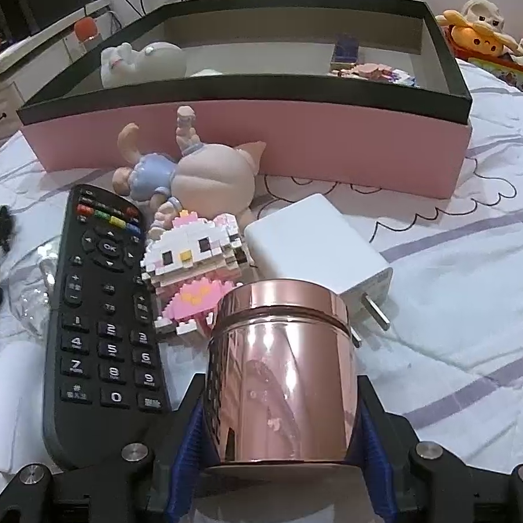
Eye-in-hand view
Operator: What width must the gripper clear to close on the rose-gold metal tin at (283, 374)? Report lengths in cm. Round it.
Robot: 4 centimeters.
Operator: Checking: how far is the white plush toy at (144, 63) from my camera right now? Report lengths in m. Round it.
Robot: 0.21 meters.
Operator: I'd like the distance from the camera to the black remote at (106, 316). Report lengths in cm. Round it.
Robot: 12 centimeters.
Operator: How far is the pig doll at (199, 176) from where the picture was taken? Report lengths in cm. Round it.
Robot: 15 centimeters.
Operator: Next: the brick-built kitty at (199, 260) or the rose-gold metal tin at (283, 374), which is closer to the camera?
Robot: The rose-gold metal tin.
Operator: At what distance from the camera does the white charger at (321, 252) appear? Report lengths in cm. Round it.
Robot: 13 centimeters.
